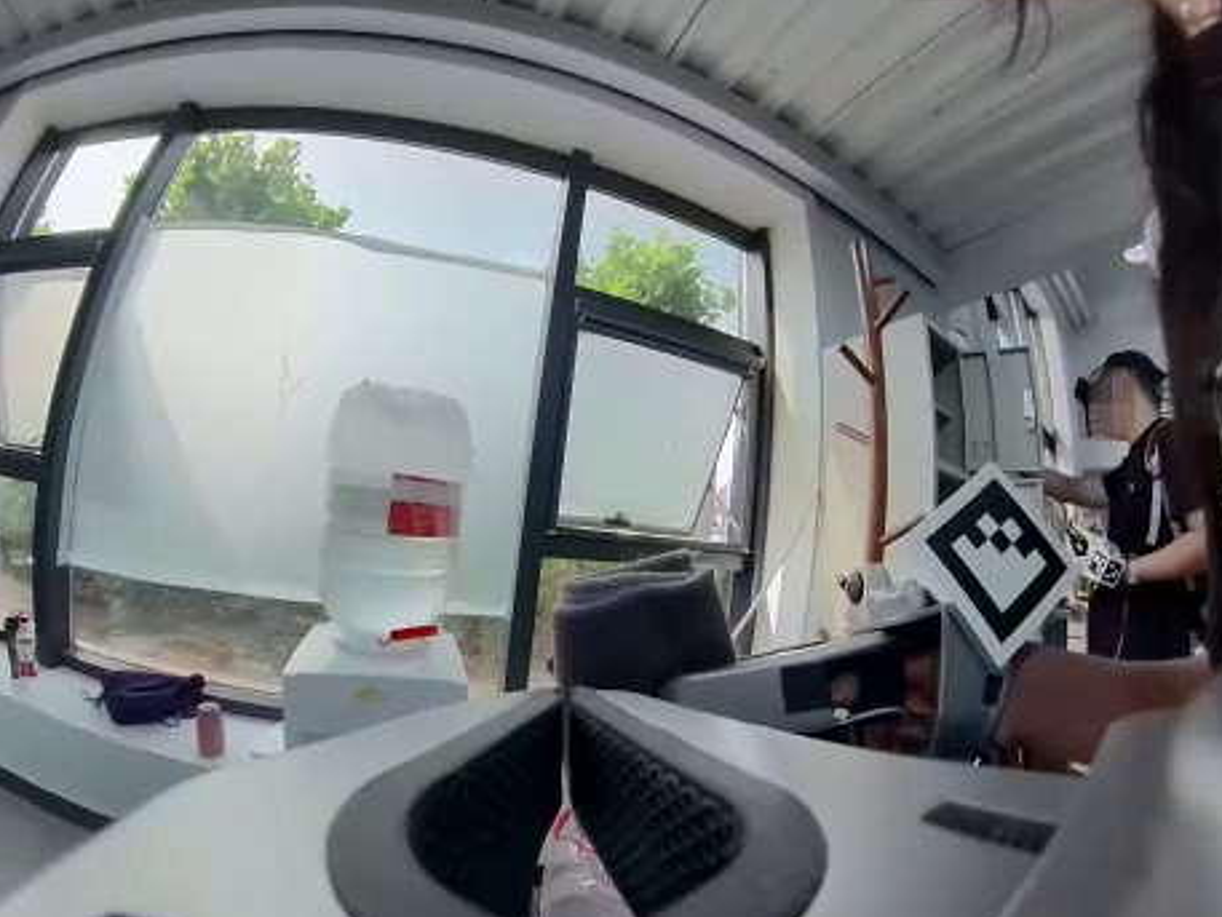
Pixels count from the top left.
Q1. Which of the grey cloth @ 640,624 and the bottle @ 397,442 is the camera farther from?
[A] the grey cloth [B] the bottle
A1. B

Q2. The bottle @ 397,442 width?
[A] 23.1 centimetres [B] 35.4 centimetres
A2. A

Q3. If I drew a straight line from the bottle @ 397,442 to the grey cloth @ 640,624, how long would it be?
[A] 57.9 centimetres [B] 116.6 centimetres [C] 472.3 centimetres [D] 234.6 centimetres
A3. A

